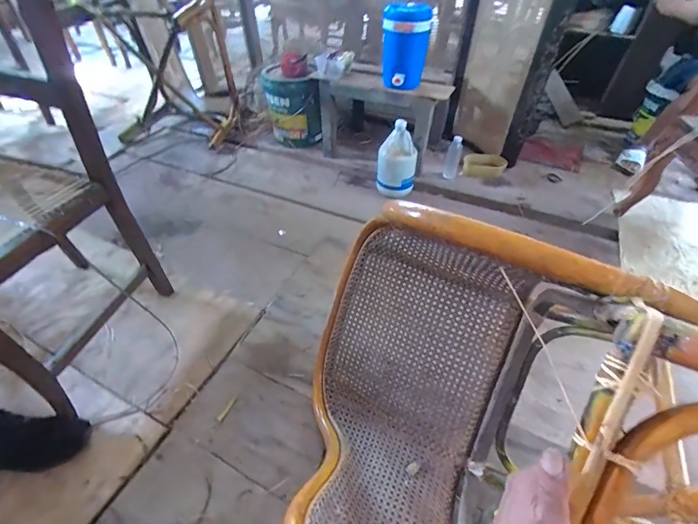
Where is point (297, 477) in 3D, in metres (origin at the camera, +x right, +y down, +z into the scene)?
(-0.113, 0.475, 0.790)

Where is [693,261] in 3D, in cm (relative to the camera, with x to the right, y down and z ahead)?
(120.5, -0.3, 125.1)

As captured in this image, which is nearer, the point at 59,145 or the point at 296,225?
the point at 296,225

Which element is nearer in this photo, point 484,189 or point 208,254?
point 208,254

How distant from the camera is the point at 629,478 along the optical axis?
0.281m

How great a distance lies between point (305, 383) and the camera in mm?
949

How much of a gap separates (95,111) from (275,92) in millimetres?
1412

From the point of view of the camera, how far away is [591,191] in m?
1.559

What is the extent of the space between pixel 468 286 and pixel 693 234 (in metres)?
1.516

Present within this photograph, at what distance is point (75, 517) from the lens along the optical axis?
0.750 m

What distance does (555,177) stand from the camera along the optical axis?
65.33 inches

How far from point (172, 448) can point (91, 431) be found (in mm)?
206

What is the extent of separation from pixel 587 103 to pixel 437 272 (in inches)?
84.03

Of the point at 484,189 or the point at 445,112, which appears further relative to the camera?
the point at 445,112

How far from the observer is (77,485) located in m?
0.794

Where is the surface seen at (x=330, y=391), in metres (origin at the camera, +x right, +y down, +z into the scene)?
(-0.047, 0.324, 0.895)

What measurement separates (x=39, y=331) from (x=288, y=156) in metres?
1.188

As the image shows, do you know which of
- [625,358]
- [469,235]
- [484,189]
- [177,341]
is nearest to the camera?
[625,358]

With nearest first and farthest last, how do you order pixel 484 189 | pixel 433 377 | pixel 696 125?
pixel 433 377 < pixel 696 125 < pixel 484 189

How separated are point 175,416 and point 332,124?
1456 millimetres

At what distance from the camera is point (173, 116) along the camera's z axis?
204.3cm

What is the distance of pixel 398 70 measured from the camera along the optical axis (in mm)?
1391

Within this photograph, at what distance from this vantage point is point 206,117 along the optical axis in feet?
6.583
